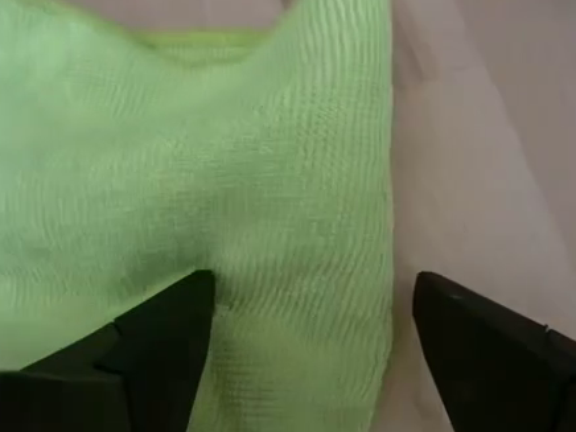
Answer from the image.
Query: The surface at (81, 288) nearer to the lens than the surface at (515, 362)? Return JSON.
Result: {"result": false}
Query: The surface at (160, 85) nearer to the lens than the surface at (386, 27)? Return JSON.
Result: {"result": false}
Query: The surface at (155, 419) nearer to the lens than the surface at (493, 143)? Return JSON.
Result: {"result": true}
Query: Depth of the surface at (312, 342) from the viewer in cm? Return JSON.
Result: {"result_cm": 10.8}
